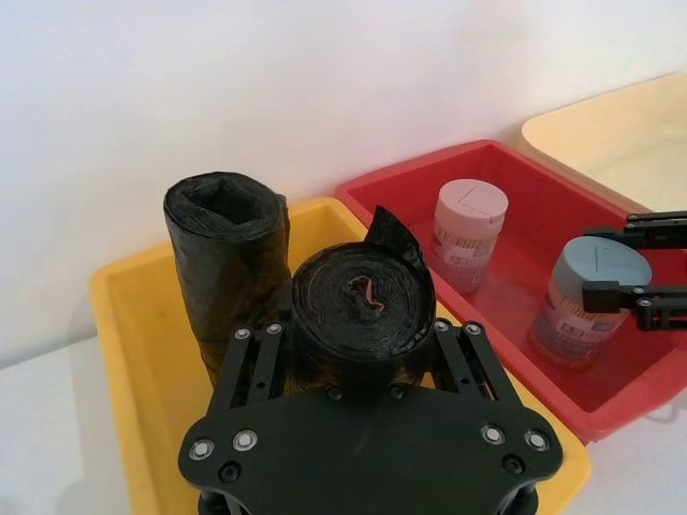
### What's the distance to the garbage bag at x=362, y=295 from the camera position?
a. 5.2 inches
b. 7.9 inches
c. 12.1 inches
a

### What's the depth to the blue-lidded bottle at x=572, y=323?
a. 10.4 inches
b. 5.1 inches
a

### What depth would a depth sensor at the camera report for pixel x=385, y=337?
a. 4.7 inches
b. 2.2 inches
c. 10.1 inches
a

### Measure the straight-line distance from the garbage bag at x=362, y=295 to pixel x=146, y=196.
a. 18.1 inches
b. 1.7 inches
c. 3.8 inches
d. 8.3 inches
d

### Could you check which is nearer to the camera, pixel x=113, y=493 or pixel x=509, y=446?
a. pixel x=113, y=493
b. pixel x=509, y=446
b

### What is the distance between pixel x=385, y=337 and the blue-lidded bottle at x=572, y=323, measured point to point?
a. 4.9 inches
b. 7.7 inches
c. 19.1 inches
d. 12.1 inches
b

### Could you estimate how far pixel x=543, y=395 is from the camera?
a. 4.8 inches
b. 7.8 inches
b

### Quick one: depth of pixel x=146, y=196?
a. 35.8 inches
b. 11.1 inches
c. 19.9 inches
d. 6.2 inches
b

